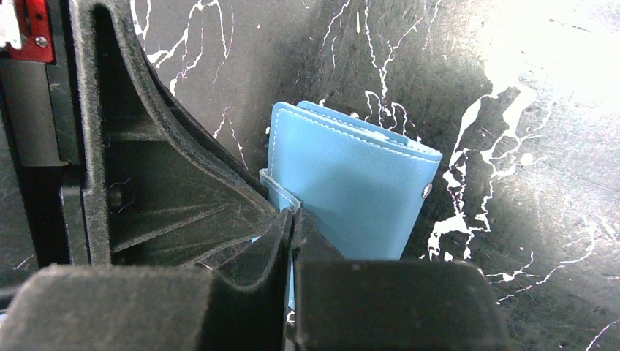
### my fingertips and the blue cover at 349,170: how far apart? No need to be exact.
Around 4 cm

